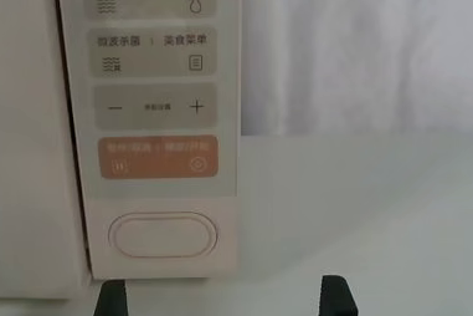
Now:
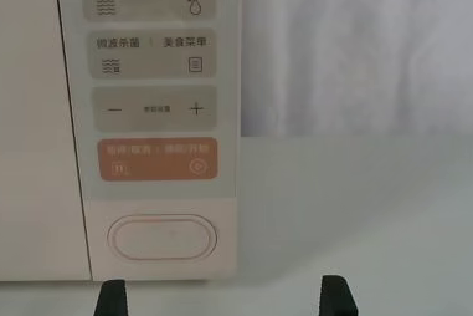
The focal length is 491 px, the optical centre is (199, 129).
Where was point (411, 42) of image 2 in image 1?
[411, 41]
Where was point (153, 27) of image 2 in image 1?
[153, 26]
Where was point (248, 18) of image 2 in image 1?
[249, 17]
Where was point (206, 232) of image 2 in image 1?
[207, 229]
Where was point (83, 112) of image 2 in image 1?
[84, 110]
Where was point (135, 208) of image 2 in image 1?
[136, 206]
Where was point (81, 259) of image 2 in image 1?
[81, 257]
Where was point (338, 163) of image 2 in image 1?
[338, 162]
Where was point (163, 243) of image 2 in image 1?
[163, 241]
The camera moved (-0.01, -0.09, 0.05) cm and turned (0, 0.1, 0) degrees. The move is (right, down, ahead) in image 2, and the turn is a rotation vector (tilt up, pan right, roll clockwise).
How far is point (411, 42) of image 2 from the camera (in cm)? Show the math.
Match in image 1: (411, 41)
Lens distortion: small
Without the rotation = (411, 41) rotated by (0, -0.1, 0) degrees = (410, 41)
Parallax in x = 410 − 411 = -1 px, too small to triangulate
Depth by eye ≈ 53.8 cm
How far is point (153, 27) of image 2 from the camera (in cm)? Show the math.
Match in image 1: (153, 26)
Lens distortion: small
Without the rotation = (153, 26) rotated by (0, -0.1, 0) degrees = (152, 26)
Parallax in x = 152 − 153 = -1 px, too small to triangulate
Depth by eye ≈ 22.0 cm
